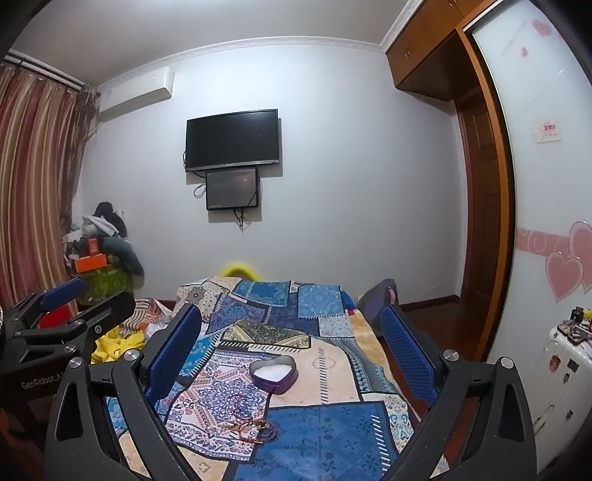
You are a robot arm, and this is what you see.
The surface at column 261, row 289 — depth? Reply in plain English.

Around 1.10 m.

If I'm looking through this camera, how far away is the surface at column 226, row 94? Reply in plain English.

I'd estimate 1.53 m.

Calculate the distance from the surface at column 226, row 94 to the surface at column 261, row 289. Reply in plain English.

Best guess: 1.55 m.

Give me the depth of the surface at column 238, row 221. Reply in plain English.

I'd estimate 1.69 m.

